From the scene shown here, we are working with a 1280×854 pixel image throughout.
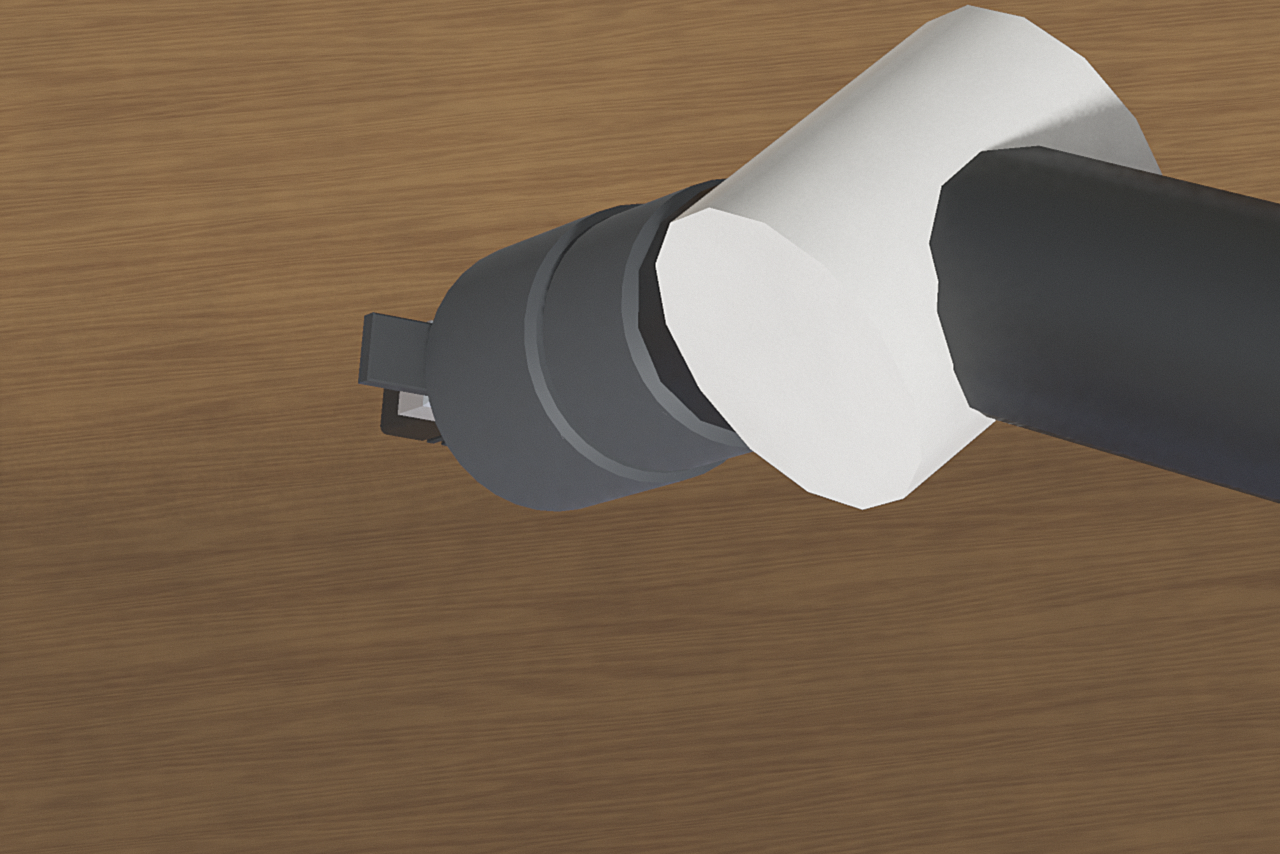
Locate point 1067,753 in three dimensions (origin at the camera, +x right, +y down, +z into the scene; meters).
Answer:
(0.205, 0.157, 2.475)

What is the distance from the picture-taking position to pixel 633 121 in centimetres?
273.4

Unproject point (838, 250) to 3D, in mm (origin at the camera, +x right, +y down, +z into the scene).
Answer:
(38, -34, 988)

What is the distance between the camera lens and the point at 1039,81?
1017 millimetres

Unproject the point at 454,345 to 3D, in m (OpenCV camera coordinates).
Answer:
(-0.042, -0.018, 1.154)

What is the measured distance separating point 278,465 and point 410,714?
169 millimetres

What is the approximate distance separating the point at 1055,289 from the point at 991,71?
0.215ft

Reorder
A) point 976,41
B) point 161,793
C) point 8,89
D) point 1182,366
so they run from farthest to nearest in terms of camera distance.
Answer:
point 8,89, point 161,793, point 976,41, point 1182,366

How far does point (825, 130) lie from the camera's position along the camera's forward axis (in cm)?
101.5

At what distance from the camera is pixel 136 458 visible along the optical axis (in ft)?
8.47

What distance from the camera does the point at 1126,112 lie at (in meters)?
1.02

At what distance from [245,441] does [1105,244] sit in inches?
64.88

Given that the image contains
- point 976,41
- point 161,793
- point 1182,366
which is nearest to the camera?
point 1182,366

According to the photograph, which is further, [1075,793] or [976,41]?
[1075,793]

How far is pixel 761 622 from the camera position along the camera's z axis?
2.52m

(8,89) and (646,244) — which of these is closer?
(646,244)

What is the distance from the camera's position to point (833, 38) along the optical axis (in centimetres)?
277.5

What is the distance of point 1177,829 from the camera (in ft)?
8.03

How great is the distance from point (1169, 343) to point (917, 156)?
3.09 inches

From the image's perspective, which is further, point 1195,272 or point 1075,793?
point 1075,793

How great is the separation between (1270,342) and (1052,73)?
0.349 ft

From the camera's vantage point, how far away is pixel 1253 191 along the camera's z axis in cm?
270.9

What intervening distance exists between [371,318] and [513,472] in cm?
4.9
